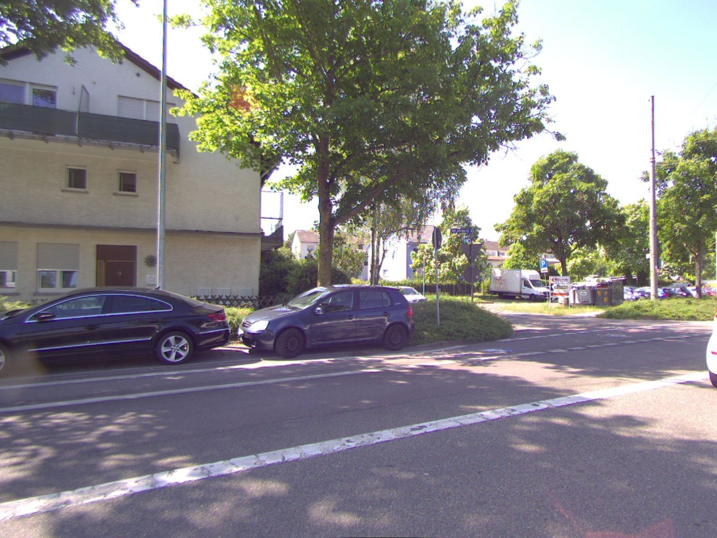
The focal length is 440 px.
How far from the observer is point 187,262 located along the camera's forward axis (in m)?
17.8

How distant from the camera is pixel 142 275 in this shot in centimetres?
1732

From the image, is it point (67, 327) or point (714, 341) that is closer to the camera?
point (714, 341)

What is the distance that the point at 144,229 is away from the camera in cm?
1672

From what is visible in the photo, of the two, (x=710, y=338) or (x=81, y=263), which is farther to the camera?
(x=81, y=263)

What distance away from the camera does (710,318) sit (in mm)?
5577

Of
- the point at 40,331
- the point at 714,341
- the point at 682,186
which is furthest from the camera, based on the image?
the point at 682,186

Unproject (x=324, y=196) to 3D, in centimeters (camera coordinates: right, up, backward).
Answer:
(-98, 207, -1317)

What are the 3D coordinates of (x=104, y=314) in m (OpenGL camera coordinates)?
(-4.45, -0.76, -8.06)

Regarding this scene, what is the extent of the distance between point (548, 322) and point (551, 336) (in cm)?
468

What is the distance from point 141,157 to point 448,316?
12902mm

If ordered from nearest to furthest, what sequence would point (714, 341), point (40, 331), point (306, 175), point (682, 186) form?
point (714, 341) < point (40, 331) < point (306, 175) < point (682, 186)

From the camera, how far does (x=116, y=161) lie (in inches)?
674

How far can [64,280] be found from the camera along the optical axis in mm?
16851

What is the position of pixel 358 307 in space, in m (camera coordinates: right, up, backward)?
(0.01, -0.85, -10.09)

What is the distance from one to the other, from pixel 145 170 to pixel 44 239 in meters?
4.11

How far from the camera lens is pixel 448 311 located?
44.0 feet

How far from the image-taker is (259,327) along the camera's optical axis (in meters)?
9.30

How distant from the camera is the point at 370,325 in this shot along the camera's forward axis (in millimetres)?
10330

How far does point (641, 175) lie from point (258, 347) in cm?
2419

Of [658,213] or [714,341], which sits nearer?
[714,341]

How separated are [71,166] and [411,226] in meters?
14.7

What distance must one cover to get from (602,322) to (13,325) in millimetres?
16738
